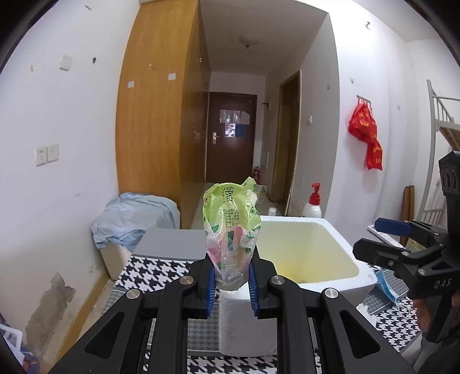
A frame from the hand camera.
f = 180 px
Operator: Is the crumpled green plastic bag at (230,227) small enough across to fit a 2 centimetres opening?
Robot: no
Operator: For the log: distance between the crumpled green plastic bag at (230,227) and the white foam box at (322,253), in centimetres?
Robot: 22.0 centimetres
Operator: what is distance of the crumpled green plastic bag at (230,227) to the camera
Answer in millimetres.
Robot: 106 millimetres
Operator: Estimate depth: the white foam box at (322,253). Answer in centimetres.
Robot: 25.3 centimetres
